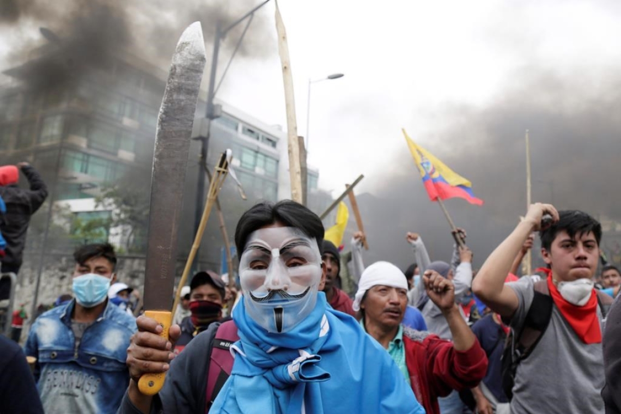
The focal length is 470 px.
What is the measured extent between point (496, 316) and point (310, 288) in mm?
3071

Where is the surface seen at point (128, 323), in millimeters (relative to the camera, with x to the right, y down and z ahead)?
(-1160, 744, 3006)

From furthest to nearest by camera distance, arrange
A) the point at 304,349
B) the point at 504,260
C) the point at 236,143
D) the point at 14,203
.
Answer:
the point at 236,143, the point at 14,203, the point at 504,260, the point at 304,349

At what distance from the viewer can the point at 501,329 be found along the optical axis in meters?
4.03

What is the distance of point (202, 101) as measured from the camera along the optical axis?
49.1 feet

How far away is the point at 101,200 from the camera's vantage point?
16719 mm

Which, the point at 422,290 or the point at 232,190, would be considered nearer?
the point at 422,290

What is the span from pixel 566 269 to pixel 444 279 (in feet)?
2.50

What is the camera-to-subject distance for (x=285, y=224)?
1.65m

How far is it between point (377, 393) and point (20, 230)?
4.52 m

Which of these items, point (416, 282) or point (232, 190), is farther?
point (232, 190)

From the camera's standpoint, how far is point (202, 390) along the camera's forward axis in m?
1.61

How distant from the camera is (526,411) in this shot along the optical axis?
2.38m

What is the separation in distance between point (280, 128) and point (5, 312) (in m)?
36.0

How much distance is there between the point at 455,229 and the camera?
4.75 metres

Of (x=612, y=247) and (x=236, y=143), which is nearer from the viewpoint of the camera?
(x=612, y=247)

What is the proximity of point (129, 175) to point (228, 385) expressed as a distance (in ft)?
50.3

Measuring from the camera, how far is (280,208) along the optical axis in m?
1.67

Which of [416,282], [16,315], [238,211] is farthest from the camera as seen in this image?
[238,211]

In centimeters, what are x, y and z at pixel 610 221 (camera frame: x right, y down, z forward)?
(1116, 56, 1758)

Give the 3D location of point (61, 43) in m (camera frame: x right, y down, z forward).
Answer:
(-6.23, -4.09, 11.80)

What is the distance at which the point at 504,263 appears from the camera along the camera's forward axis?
7.69ft

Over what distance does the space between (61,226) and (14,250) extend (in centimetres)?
1368
